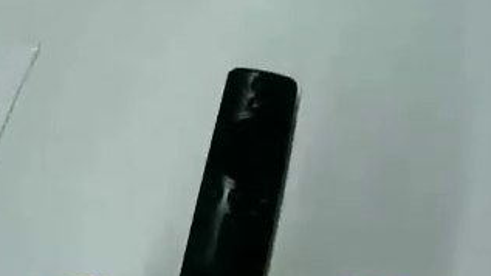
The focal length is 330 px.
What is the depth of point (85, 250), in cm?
15.2
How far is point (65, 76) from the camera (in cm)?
18.5
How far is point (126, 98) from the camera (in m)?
0.18
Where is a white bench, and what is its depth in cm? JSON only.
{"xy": [414, 65], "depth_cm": 18.3}
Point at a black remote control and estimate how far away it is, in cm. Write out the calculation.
Position in the image: (236, 214)
Edges: (193, 211), (275, 229)
Span in the image = sqrt((275 - 193)**2 + (229 - 211)**2) = 84 px
True span ~ 3.9 cm
Depth = focal length * true span / span in the image = 330 * 3.9 / 84 = 15.3 cm
